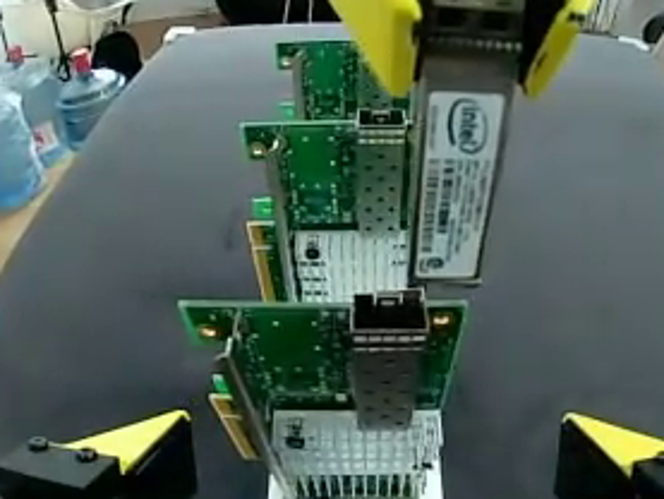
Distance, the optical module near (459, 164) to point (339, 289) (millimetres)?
139
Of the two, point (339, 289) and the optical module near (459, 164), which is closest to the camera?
optical module near (459, 164)
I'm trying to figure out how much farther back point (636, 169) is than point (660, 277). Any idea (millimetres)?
89
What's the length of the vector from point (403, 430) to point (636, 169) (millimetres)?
374
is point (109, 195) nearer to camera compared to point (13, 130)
Yes
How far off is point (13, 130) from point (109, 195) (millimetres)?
1480
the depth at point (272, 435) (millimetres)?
142
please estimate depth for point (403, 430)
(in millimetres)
135
